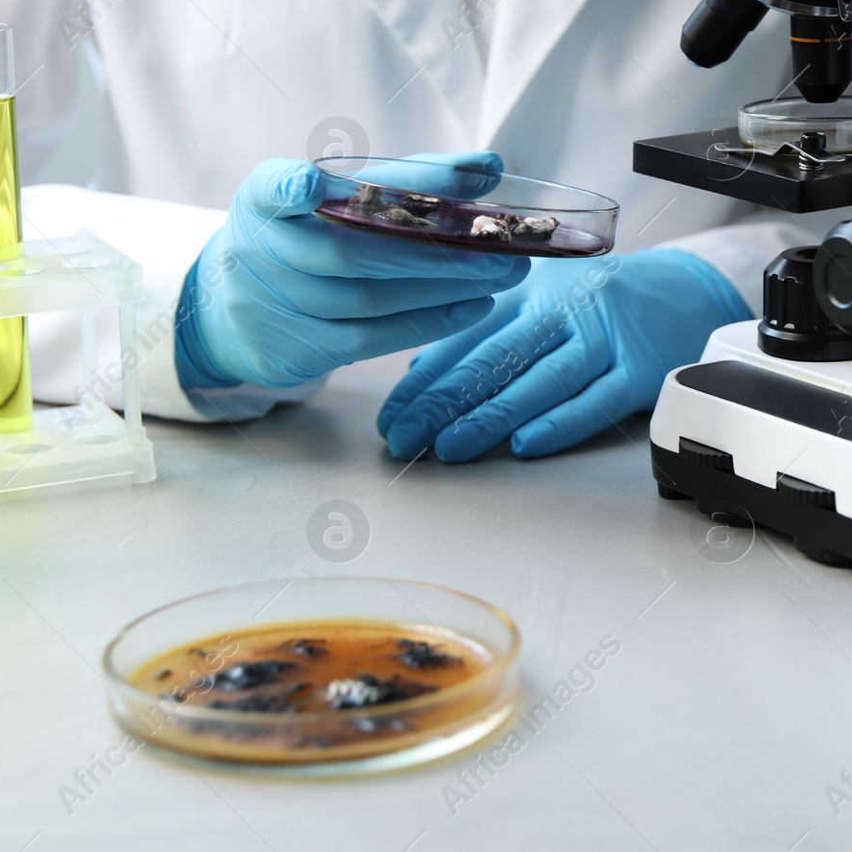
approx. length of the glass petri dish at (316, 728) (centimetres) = 10
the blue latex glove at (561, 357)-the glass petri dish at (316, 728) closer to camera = glass petri dish
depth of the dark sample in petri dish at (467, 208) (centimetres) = 67
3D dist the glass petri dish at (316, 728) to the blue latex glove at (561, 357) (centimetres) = 25
